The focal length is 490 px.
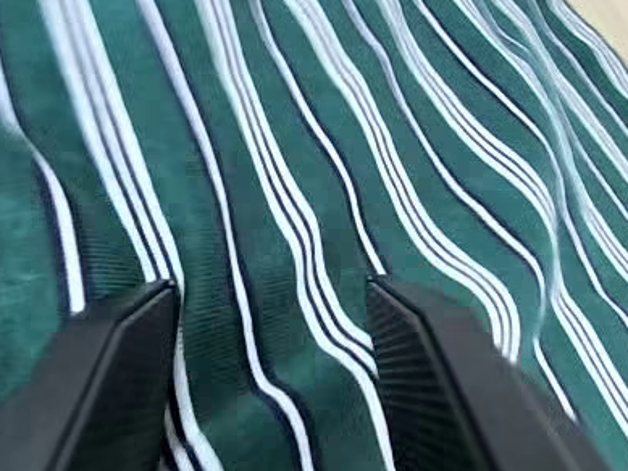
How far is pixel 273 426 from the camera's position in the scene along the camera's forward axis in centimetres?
9.6

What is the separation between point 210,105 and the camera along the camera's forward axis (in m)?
0.127

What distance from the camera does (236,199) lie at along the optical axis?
0.392ft

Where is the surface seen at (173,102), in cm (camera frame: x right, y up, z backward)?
(-3.6, 3.4, -12.2)

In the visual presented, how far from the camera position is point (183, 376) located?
0.096 metres

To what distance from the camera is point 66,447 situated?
57 mm

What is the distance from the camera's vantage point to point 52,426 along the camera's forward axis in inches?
2.31

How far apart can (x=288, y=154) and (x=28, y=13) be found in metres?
0.072

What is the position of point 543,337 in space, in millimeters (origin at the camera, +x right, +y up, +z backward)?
(66, -30, -146)

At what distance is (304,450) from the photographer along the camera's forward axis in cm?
9.6

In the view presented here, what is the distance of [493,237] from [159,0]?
116 millimetres

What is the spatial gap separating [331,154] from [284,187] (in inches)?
0.85

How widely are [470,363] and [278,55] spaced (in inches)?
4.30

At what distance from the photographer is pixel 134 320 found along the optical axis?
0.245ft

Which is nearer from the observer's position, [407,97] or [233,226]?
[233,226]

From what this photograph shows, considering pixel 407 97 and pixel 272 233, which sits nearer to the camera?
pixel 272 233

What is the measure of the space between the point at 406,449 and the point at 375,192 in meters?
0.080

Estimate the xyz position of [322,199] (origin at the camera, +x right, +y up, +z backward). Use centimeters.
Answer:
(0.2, 1.0, -13.3)

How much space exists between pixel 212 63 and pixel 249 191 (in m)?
0.038

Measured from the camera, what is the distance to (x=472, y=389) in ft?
0.210
